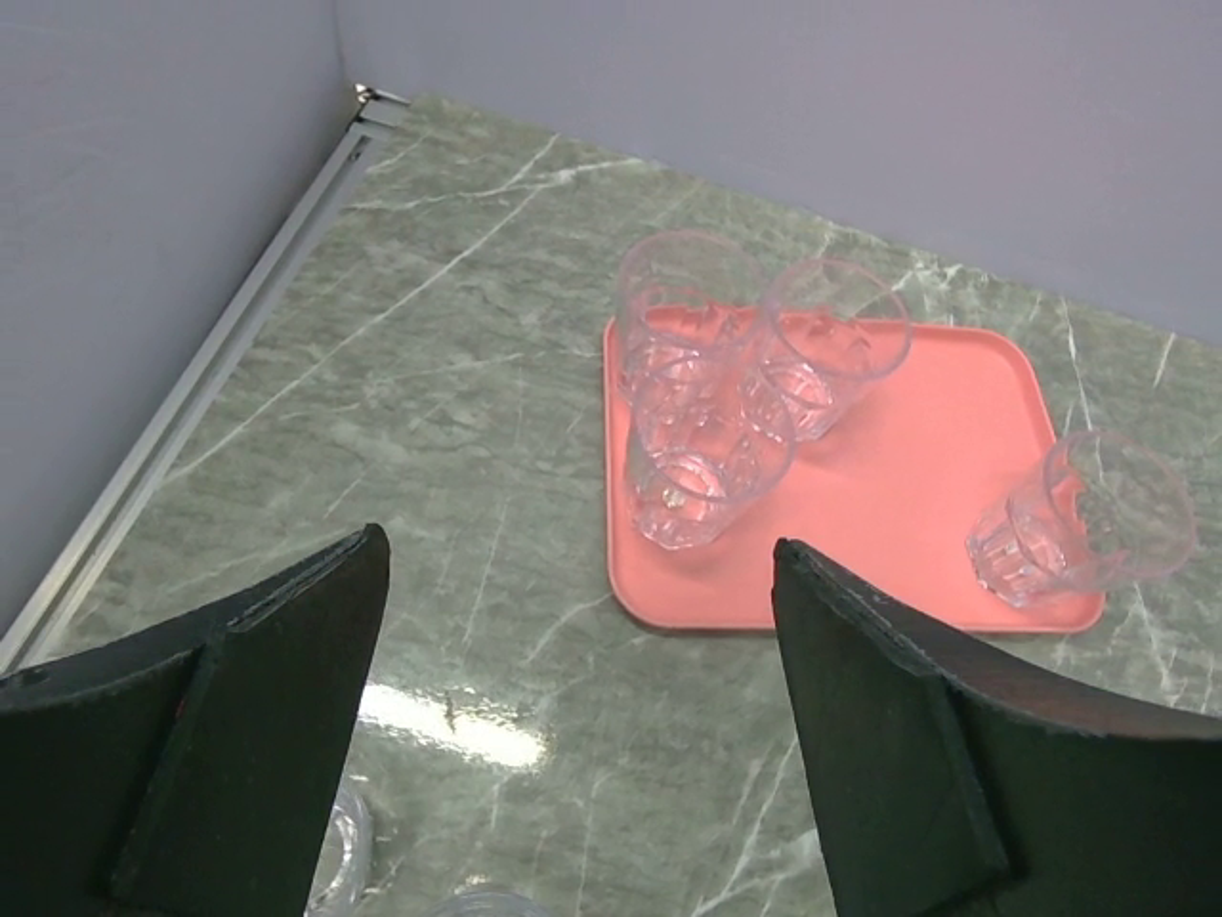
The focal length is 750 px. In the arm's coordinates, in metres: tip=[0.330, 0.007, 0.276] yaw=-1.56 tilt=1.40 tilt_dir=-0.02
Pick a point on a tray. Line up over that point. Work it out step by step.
Tray: at (888, 491)
Where the gripper would land: (512, 753)
Error right in the image ≈ 0.226 m
Error up in the image ≈ 0.163 m
Image right, in the arm's axes = (cos(yaw), sin(yaw)) = (cos(-1.56), sin(-1.56)) = (0.011, -1.000)
Image up, in the arm's axes = (-sin(yaw), cos(yaw)) = (1.000, 0.011)
Move = error right * image right + error up * image up = 0.226 * (0.011, -1.000) + 0.163 * (1.000, 0.011) = (0.165, -0.224) m
Goal = tip + move = (0.330, 0.007) + (0.165, -0.224) = (0.495, -0.217) m
Distance to move = sqrt(0.165^2 + (-0.224)^2) = 0.278 m
Lined up before moving (within 0.02 m)? 0.278 >= 0.02, so no
